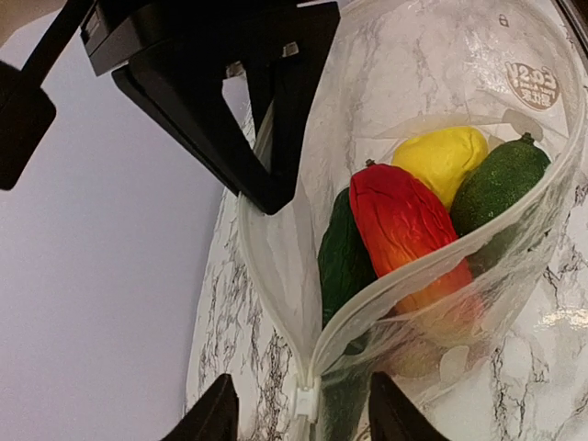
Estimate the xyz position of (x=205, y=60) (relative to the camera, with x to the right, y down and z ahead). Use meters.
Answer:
(-0.023, -0.041, 0.066)

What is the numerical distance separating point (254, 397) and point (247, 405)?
0.025 metres

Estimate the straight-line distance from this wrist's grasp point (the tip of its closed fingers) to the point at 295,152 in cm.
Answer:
8.5

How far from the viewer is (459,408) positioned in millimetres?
220

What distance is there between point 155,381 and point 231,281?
0.300m

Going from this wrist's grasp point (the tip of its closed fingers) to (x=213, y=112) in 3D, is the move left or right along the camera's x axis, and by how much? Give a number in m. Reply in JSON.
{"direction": "left", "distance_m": 0.024}

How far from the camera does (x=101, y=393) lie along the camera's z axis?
1.604ft

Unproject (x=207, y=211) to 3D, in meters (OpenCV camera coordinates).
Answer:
(-0.215, -0.035, 0.699)

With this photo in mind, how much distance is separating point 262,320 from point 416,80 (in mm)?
418

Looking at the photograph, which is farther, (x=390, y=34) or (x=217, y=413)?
(x=390, y=34)

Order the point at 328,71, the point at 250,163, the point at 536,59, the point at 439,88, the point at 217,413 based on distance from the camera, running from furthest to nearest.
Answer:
the point at 328,71, the point at 439,88, the point at 536,59, the point at 250,163, the point at 217,413

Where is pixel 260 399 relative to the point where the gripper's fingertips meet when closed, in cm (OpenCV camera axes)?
(-6.0, 20.6, 32.2)

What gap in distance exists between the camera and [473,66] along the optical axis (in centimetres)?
30.5

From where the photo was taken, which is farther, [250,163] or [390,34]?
[390,34]

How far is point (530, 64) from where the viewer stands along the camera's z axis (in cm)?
24.7

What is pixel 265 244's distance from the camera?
128 mm

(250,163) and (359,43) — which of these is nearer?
(250,163)

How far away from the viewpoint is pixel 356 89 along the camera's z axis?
45.9cm

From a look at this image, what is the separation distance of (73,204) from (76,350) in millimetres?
292

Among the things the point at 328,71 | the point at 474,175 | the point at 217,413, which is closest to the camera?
the point at 217,413

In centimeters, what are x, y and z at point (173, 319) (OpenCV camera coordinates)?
(-27.7, 20.2, 62.0)

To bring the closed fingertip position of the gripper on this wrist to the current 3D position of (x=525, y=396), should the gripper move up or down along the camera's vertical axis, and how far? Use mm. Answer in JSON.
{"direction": "down", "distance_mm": 87}

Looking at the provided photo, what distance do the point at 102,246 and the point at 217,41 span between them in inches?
24.07

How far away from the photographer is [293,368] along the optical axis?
388 millimetres

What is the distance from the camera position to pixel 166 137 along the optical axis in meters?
0.646

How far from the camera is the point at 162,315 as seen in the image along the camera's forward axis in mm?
604

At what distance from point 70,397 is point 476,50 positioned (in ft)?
2.966
